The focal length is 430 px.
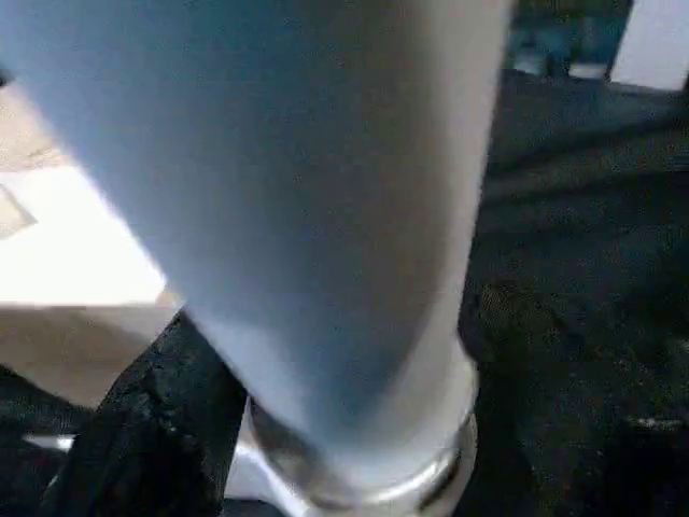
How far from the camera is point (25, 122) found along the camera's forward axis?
14.71 inches

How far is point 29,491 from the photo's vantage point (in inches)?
6.00

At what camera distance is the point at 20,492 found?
0.499 ft

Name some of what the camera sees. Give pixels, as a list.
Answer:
- leg (323, 184)
